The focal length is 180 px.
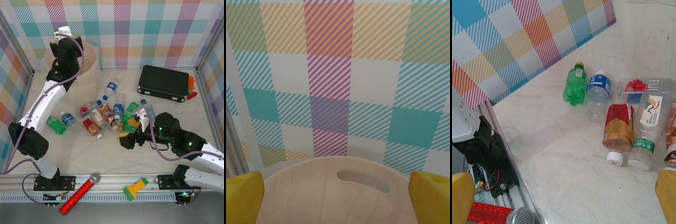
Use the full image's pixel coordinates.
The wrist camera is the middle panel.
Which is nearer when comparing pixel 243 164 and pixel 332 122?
pixel 332 122

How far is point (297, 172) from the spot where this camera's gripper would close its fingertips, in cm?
20.8

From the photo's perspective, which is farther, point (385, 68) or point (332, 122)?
point (332, 122)

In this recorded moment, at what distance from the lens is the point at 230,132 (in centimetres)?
50.4

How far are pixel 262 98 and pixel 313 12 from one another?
0.232 metres

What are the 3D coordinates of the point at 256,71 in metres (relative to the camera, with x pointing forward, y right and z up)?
(0.403, -0.181, 0.090)

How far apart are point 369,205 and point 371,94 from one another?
0.662 ft

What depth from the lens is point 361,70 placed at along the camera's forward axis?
1.122 feet

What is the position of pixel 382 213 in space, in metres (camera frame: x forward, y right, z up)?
(0.312, 0.075, -0.174)

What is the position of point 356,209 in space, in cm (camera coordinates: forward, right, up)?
(33.6, 3.4, -18.0)

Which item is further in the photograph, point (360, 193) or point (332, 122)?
point (332, 122)

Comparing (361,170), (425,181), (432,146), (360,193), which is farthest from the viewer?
(432,146)

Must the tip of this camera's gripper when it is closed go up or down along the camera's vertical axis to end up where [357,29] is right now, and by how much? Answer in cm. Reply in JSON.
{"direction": "up", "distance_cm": 17.5}

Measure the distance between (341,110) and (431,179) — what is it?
12.57 inches

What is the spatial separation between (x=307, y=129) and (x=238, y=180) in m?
0.369

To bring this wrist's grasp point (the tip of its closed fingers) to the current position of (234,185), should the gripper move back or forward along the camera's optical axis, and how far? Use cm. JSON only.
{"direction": "back", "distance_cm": 1.9}

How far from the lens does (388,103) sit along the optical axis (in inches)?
14.16

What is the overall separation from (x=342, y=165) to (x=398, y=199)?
0.099m

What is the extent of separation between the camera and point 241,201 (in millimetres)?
72

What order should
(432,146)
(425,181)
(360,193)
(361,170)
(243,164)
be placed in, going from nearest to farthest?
(425,181) < (361,170) < (360,193) < (432,146) < (243,164)

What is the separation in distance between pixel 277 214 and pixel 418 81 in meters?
0.319

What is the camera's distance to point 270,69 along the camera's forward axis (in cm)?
39.0

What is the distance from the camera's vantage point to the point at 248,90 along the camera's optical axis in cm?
43.6

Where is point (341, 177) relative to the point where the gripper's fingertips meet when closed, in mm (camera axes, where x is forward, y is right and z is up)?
(222, 7, -77)

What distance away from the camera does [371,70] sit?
33.8 centimetres

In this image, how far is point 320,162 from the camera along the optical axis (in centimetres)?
29.5

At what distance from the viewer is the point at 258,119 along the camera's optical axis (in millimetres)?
473
